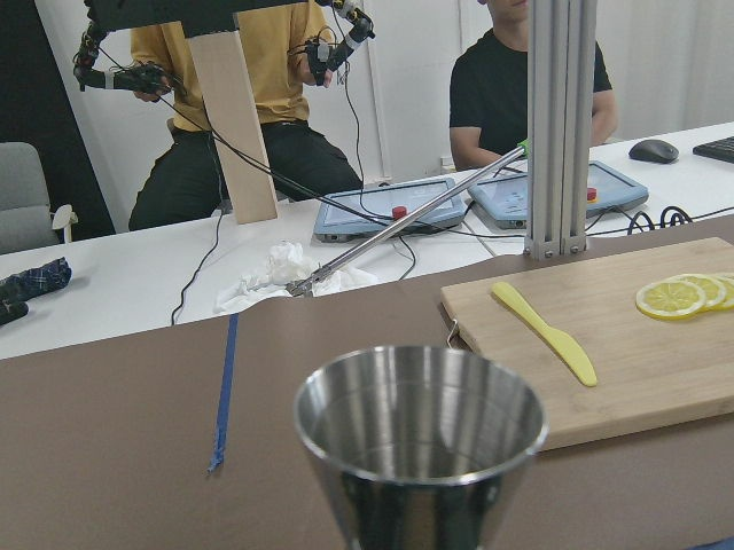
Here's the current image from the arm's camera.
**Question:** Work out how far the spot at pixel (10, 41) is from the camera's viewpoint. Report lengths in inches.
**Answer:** Depth: 75.9 inches.

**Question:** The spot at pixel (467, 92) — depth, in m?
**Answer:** Depth: 1.631 meters.

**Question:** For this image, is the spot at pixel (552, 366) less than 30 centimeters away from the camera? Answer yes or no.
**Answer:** No

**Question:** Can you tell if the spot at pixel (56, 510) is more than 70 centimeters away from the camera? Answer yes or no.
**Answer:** No

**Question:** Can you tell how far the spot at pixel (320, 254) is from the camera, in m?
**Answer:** Approximately 1.007 meters.

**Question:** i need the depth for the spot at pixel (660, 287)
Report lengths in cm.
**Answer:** Somewhere near 51.9 centimeters.

